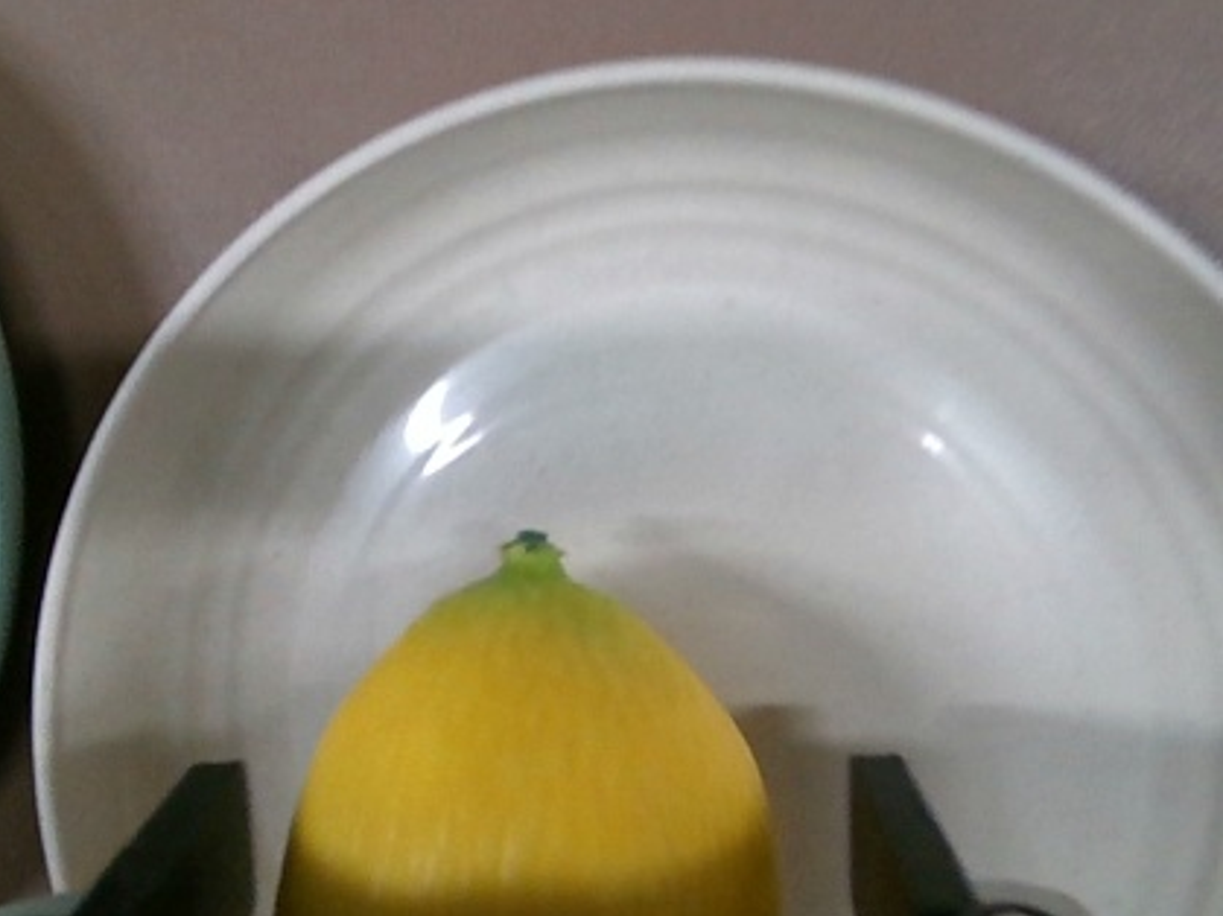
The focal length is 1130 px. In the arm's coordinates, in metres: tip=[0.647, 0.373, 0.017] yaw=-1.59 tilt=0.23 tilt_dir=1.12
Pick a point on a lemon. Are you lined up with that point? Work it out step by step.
Lemon: pixel (535, 809)
Where the gripper would land: (551, 783)
Error right in the picture: about 0.009 m
Error up in the picture: about 0.012 m, after correcting for the viewing angle (in raw pixels, the point is below the landing spot)
Picture right, in the arm's axes = (cos(yaw), sin(yaw)) = (cos(-1.59), sin(-1.59)) = (-0.019, -1.000)
Picture up, in the arm's axes = (-sin(yaw), cos(yaw)) = (1.000, -0.019)
Move = error right * picture right + error up * picture up = 0.009 * (-0.019, -1.000) + 0.012 * (1.000, -0.019) = (0.012, -0.009) m
New position = tip + move = (0.647, 0.373) + (0.012, -0.009) = (0.659, 0.364) m
Distance to move = sqrt(0.012^2 + (-0.009)^2) = 0.015 m
Lined up (within 0.02 m)? 0.015 < 0.02, so yes
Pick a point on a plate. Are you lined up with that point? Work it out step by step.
Plate: pixel (853, 339)
Where the gripper would land: (551, 783)
Error right in the picture: about 0.044 m
Error up in the picture: about 0.064 m
Picture right, in the arm's axes = (cos(yaw), sin(yaw)) = (cos(-1.59), sin(-1.59)) = (-0.019, -1.000)
Picture up, in the arm's axes = (-sin(yaw), cos(yaw)) = (1.000, -0.019)
Move = error right * picture right + error up * picture up = 0.044 * (-0.019, -1.000) + 0.064 * (1.000, -0.019) = (0.063, -0.045) m
New position = tip + move = (0.647, 0.373) + (0.063, -0.045) = (0.710, 0.328) m
Distance to move = sqrt(0.063^2 + (-0.045)^2) = 0.077 m
Lined up (within 0.02 m)? 0.077 >= 0.02, so no
